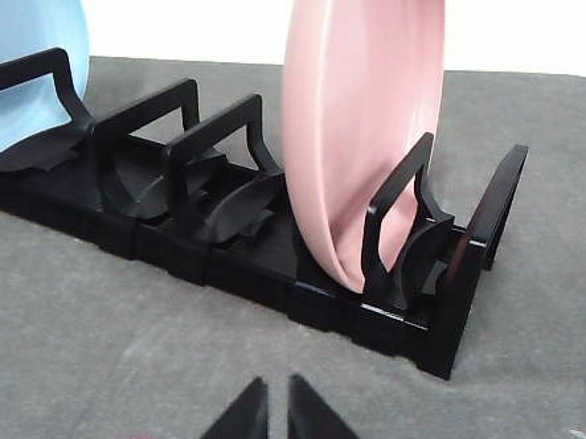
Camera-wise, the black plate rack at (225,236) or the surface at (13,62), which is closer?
black plate rack at (225,236)
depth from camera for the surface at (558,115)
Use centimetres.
62.1
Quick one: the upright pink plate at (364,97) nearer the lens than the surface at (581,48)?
yes
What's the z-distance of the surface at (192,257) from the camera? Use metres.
0.335
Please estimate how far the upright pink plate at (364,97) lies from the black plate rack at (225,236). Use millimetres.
115
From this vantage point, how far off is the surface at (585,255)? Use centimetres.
39.8
